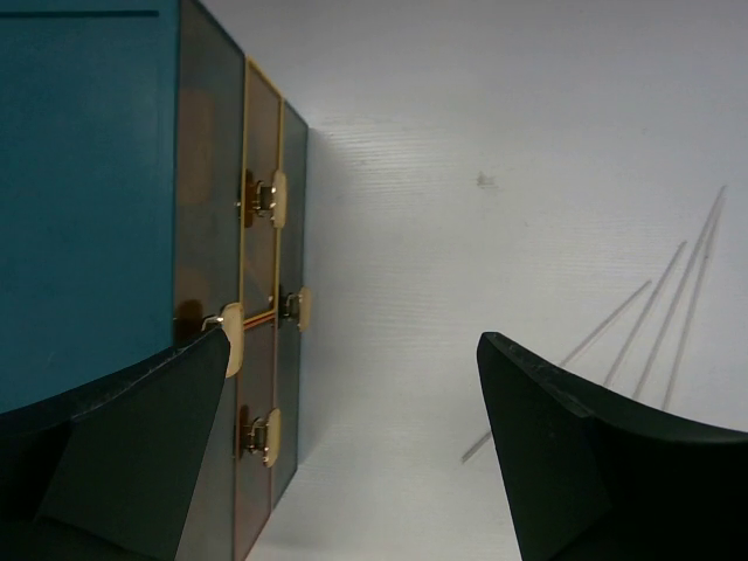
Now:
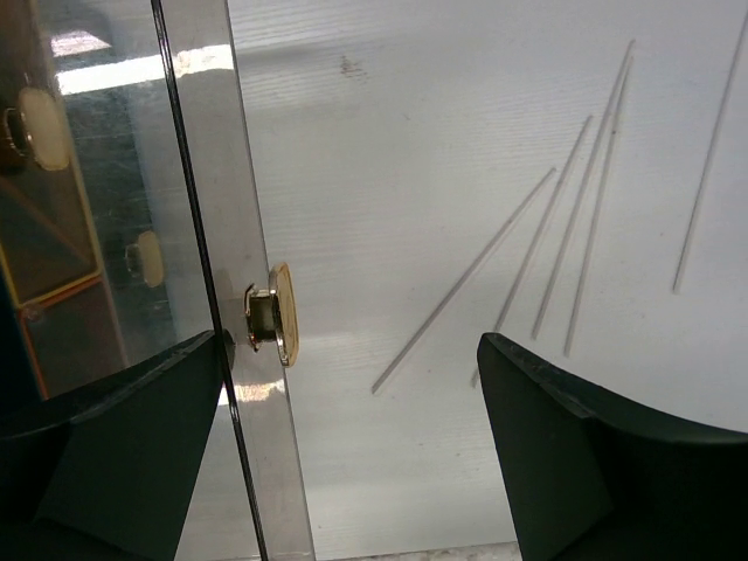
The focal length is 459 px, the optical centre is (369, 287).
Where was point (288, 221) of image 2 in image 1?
[413, 295]
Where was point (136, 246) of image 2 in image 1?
[297, 295]
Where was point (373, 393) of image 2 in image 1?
[462, 463]
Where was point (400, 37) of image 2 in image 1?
[528, 163]
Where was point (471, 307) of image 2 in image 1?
hidden
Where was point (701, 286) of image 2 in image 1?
out of view
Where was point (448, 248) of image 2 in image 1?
[549, 337]
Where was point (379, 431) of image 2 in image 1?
[463, 502]
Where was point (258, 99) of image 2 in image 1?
[407, 196]
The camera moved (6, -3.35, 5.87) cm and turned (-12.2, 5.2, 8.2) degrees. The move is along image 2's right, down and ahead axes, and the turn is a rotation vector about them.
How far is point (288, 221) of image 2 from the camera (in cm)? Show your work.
Same point in image 1: (413, 295)
Lens distortion: small
Without the rotation = (413, 295) rotated by (12.2, -5.2, -8.2) degrees = (365, 193)
Disparity in x = 365 − 288 = 77 px
Pixels from centre = 365 − 369 = -4 px
Depth = (focal length × move right − pixels from centre × move ahead) ÷ disparity = (459 × 6 − (-4) × 5.87) ÷ 77 = (2754 − (-23.48)) ÷ 77 = 2777.48 ÷ 77 = 36.1 cm
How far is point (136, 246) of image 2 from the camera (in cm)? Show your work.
Same point in image 1: (297, 295)
Lens distortion: small
Without the rotation = (297, 295) rotated by (12.2, -5.2, -8.2) degrees = (247, 209)
Disparity in x = 247 − 136 = 111 px
Pixels from centre = 247 − 369 = -122 px
Depth = (focal length × move right − pixels from centre × move ahead) ÷ disparity = (459 × 6 − (-122) × 5.87) ÷ 111 = (2754 − (-716.14)) ÷ 111 = 3470.14 ÷ 111 = 31.3 cm
